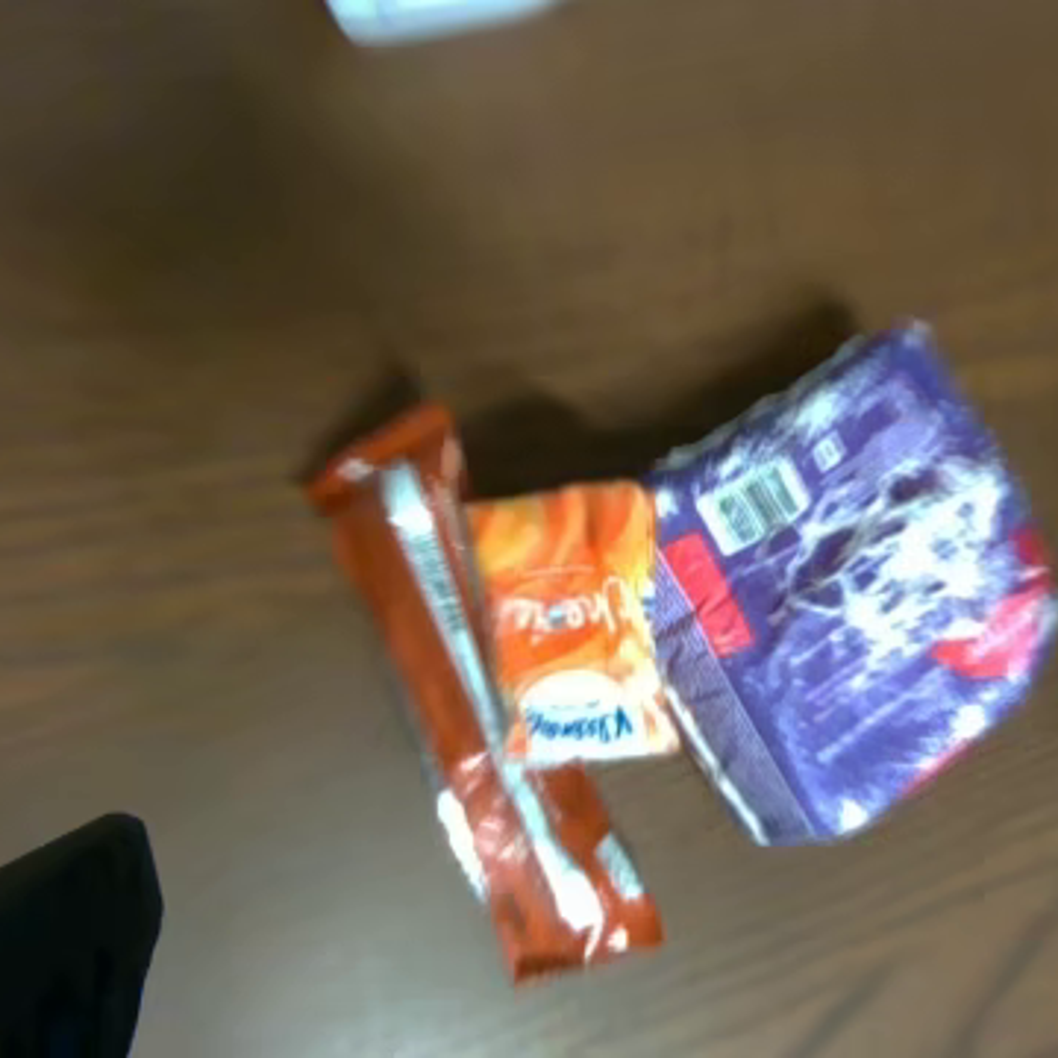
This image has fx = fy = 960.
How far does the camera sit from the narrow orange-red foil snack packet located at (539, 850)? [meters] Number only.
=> 0.274
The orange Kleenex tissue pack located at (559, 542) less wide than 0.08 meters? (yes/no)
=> Yes.
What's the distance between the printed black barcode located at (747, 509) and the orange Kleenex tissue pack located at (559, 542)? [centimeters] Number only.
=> 5.9
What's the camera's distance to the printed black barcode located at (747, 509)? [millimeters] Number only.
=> 278
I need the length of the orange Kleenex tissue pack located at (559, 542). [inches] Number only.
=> 2.8
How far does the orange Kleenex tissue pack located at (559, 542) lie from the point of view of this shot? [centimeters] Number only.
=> 25.5
